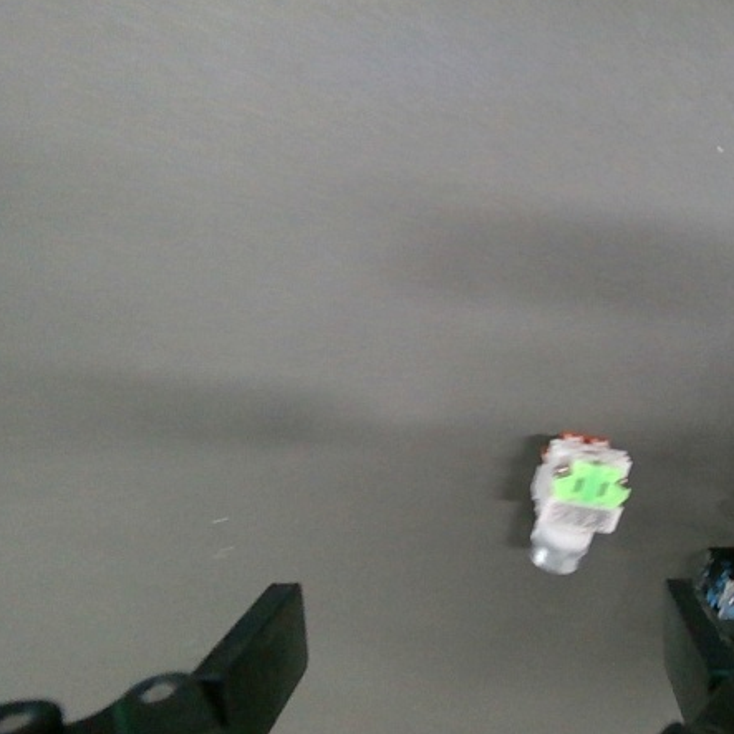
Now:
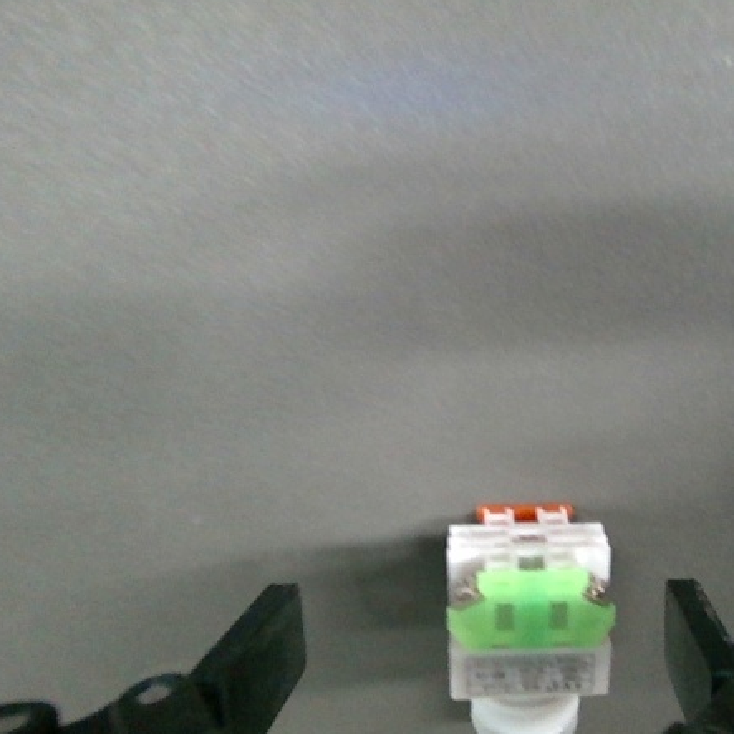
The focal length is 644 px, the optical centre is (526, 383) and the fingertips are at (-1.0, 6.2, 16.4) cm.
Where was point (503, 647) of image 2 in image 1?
[572, 500]
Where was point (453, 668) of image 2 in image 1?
[545, 506]
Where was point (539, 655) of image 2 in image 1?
[588, 507]
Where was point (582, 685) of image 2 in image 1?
[602, 526]
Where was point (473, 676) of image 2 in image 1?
[552, 513]
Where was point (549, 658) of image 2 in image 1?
[592, 510]
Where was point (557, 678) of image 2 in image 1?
[592, 520]
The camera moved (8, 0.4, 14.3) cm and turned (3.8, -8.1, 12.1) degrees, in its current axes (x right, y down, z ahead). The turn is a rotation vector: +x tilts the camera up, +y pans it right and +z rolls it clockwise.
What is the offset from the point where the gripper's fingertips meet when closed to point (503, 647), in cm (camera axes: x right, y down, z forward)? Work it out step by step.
Same point in image 1: (572, 500)
Lens distortion: small
With the camera's turn undone = (572, 500) rotated by (-3.8, 8.1, -12.1) degrees = (695, 525)
Disparity in x = 695 − 503 = 192 px
Pixels from centre = 695 − 526 = 169 px
Depth = (focal length × move right − pixels from centre × move ahead) / disparity = (644 × 8 − 169 × 14.3) / 192 = (5152 − 2416.7) / 192 = 2735.3 / 192 = 14.2 cm
Right of the camera = (x − centre x) × depth / focal length = (503 − 526) × 14.2 / 644 = -0.5 cm
Down from the camera = (y − centre y) × depth / focal length = (647 − 383) × 14.2 / 644 = 5.8 cm
From the fingertips = (right, down, depth) − fingertips = (-0.5, 5.8, 14.2) − (-1.0, 6.2, 16.4) = (0.5, -0.4, -2.2) cm
Between the fingers? yes
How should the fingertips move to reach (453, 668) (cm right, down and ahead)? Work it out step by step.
Same point in image 1: (545, 506)
Lens distortion: small
With the camera's turn undone = (545, 506) rotated by (-3.8, 8.1, -12.1) degrees = (668, 536)
Disparity in x = 668 − 453 = 215 px
Pixels from centre = 668 − 526 = 142 px
Depth = (focal length × move right − pixels from centre × move ahead) / disparity = (644 × 8 − 142 × 14.3) / 215 = (5152 − 2030.6) / 215 = 3121.4 / 215 = 14.5 cm
Right of the camera = (x − centre x) × depth / focal length = (453 − 526) × 14.5 / 644 = -1.6 cm
Down from the camera = (y − centre y) × depth / focal length = (668 − 383) × 14.5 / 644 = 6.4 cm
From the fingertips = (right, down, depth) − fingertips = (-1.6, 6.4, 14.5) − (-1.0, 6.2, 16.4) = (-0.6, 0.2, -1.9) cm
Between the fingers? yes
